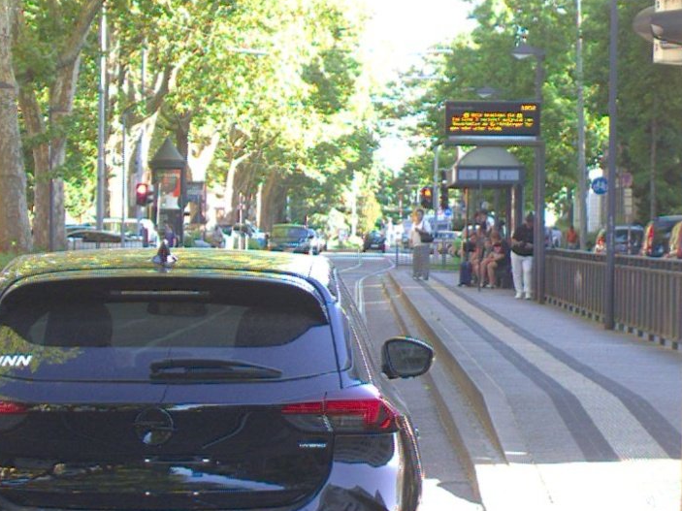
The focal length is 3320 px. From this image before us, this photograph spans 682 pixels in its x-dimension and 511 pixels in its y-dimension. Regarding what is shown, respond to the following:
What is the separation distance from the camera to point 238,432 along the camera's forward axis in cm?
994

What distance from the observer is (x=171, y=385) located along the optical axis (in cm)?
1004

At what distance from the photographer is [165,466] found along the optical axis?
32.4 feet

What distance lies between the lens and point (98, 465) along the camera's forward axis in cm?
999

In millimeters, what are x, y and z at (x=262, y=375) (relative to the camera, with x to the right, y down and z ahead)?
(-240, 364, 10088)

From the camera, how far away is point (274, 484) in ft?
32.8

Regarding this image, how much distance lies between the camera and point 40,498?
396 inches

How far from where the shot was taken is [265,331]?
1032 centimetres

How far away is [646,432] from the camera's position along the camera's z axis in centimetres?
2142

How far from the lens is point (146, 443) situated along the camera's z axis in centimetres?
994
